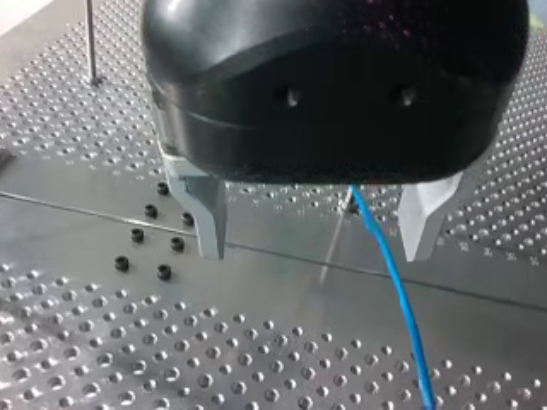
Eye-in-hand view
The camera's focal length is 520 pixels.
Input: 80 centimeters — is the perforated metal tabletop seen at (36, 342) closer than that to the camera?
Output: Yes
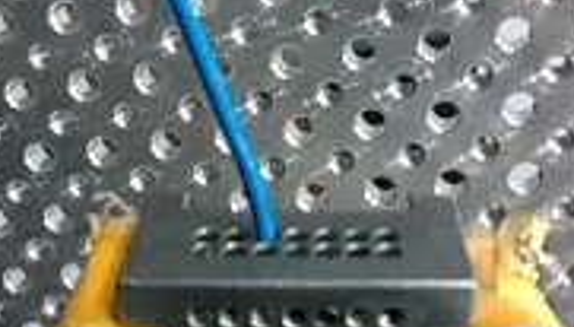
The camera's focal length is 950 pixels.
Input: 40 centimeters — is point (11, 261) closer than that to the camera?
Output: Yes
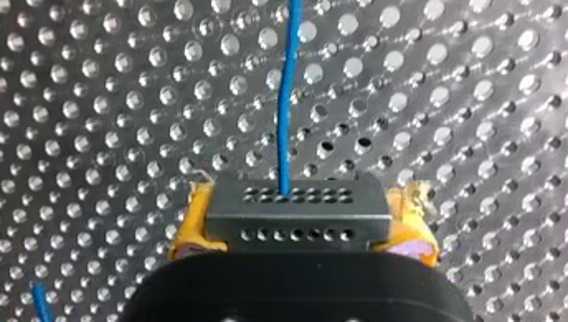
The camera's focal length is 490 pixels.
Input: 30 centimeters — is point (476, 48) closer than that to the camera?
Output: Yes
